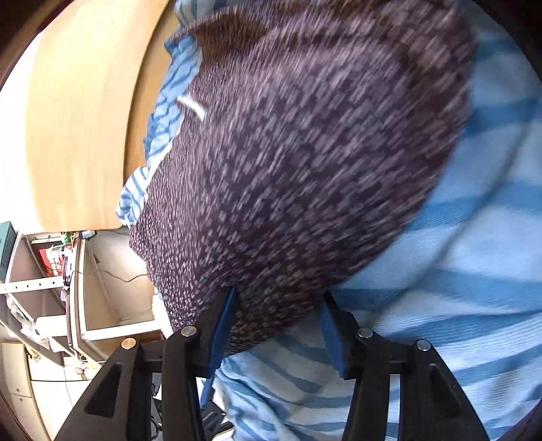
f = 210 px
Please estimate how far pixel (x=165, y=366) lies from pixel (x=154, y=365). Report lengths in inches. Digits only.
0.4
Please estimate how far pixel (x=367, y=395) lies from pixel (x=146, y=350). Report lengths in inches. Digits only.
3.1
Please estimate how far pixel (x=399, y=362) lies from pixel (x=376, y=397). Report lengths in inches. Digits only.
0.7
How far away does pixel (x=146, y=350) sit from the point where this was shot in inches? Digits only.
2.4
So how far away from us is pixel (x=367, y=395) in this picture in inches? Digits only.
1.7
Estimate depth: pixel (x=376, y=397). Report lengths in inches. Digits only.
1.6
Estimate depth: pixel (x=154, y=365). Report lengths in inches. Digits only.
2.2
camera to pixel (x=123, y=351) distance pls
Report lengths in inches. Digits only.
2.1
